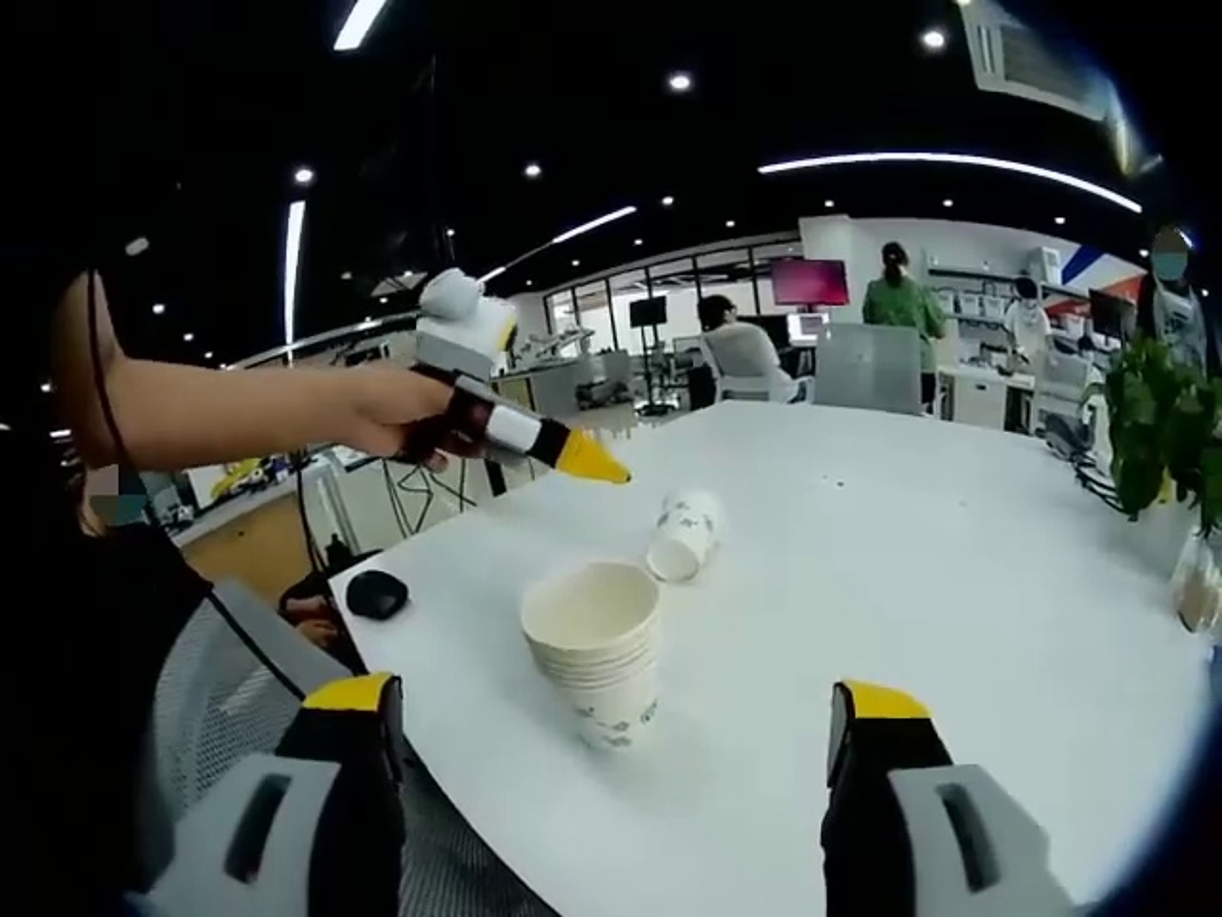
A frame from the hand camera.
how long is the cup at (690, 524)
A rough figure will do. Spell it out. ninety-six millimetres
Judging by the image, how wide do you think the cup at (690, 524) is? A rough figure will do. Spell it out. fifty-six millimetres
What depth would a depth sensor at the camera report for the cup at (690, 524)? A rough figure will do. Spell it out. three hundred eighty-three millimetres
